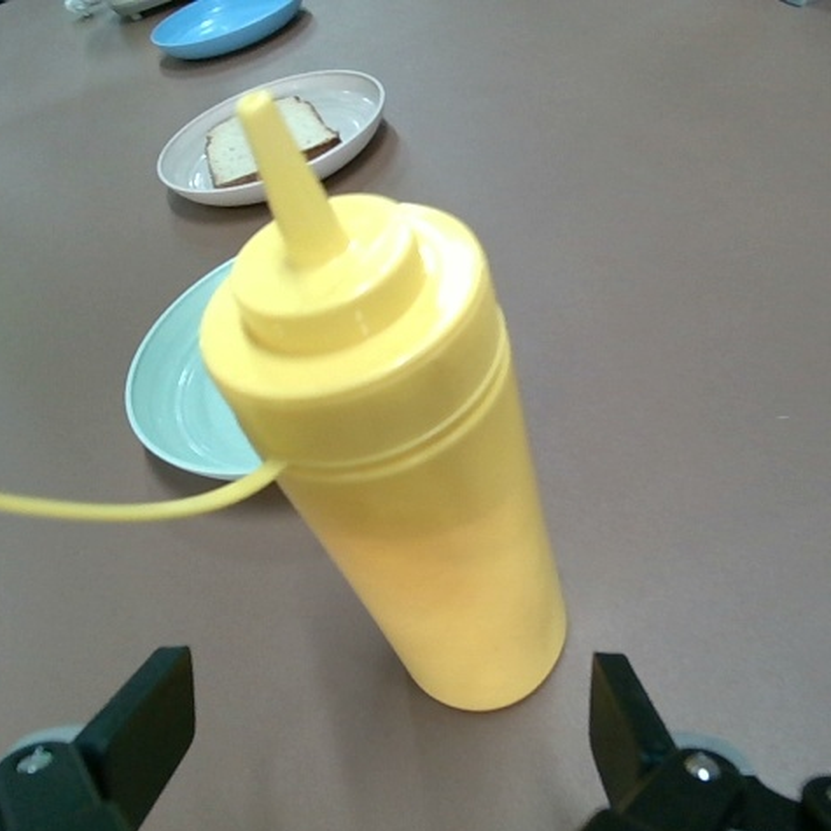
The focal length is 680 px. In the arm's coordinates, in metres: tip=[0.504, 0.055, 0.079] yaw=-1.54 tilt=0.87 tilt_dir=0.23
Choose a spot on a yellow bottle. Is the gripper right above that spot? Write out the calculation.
Yellow bottle: pixel (405, 473)
Where the gripper would land: (472, 767)
Gap right in the image ~ 0.017 m (measured parallel to the ground, though from here the point appears left of the landing spot)
Gap up in the image ~ 0.016 m
Image right, in the arm's axes = (cos(yaw), sin(yaw)) = (cos(-1.54), sin(-1.54)) = (0.031, -1.000)
Image up, in the arm's axes = (-sin(yaw), cos(yaw)) = (1.000, 0.031)
Move = gap right * image right + gap up * image up = 0.017 * (0.031, -1.000) + 0.016 * (1.000, 0.031) = (0.017, -0.017) m
New position = tip + move = (0.504, 0.055) + (0.017, -0.017) = (0.521, 0.038) m
Distance to move = sqrt(0.017**2 + (-0.017)**2) = 0.024 m
Lined up (within 0.02 m)? 0.024 >= 0.02, so no
